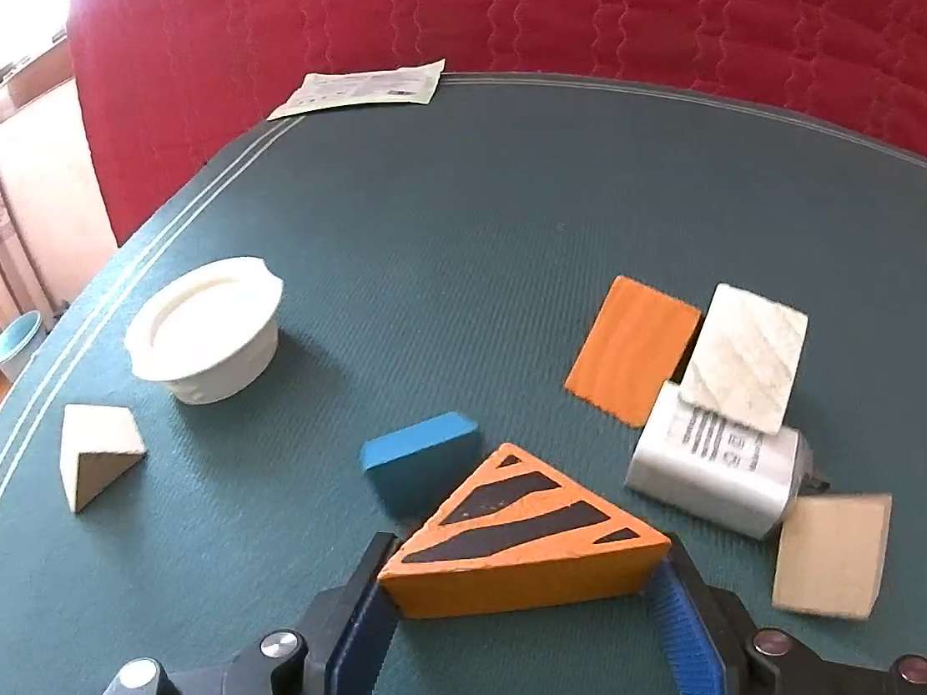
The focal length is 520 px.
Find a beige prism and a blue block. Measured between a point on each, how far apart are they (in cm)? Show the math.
Beige prism: pixel (747, 351), depth ≈ 13.3 cm
Blue block: pixel (418, 464), depth ≈ 12.1 cm
Offset in the image plane ≈ 9.1 cm
Depth offset = 13.3 - 12.1 = 1.2 cm
Straight-line distance = sqrt(offset in the image plane^2 + depth offset^2) = sqrt(9.1^2 + 1.2^2) = 9.2 cm
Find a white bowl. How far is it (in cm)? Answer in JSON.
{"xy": [204, 336], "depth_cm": 15.0}
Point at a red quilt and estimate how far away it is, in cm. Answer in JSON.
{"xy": [863, 27], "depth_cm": 32.0}
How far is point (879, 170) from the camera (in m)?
0.330
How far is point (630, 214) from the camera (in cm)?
23.9
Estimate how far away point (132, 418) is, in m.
0.149
